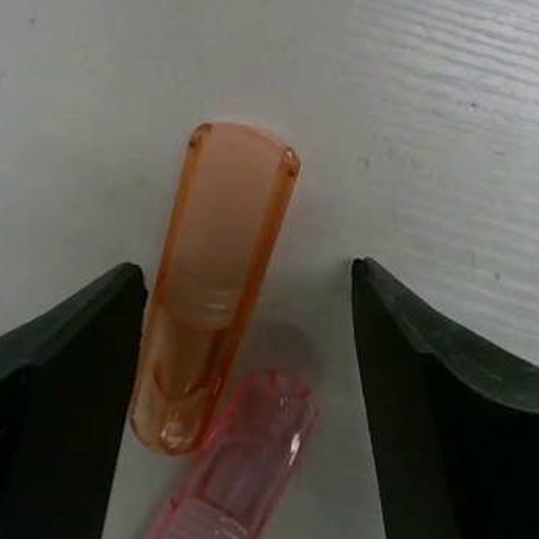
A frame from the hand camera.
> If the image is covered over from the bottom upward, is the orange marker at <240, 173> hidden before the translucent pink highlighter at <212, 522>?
No.
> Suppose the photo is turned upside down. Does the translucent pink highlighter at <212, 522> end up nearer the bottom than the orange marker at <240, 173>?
No.
